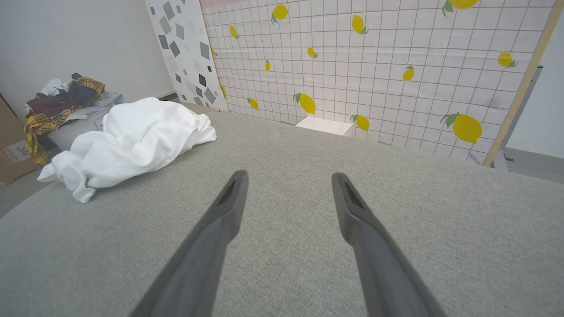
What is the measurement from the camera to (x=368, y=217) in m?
0.08

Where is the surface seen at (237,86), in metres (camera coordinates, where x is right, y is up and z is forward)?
(-0.246, 0.394, 1.203)

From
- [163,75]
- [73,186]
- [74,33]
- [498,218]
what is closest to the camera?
[498,218]

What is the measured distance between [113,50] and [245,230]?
1.98 metres

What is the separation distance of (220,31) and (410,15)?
0.83 metres

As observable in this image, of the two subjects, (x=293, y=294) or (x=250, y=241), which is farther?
(x=250, y=241)

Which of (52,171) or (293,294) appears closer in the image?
(293,294)

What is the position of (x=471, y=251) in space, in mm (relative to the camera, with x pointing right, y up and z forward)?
(169, -83, 188)

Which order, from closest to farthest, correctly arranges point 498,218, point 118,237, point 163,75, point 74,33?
point 498,218, point 118,237, point 74,33, point 163,75

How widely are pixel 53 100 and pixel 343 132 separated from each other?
1426 millimetres

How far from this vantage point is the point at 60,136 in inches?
44.73

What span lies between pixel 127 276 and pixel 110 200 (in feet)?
0.48

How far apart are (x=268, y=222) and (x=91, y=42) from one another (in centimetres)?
197.1

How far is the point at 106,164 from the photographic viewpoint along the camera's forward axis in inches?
11.79

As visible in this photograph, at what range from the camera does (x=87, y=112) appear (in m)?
1.15

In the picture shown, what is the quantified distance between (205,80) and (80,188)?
45.95 inches

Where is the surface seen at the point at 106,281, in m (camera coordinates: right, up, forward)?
(-0.172, -0.122, 0.206)

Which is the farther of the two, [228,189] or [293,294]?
[293,294]

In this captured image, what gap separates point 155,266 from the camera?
0.21 m

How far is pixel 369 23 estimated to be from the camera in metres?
0.69

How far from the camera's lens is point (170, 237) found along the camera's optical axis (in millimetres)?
239

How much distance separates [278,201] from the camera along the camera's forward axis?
0.27 m

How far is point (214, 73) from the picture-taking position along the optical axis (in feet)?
4.08
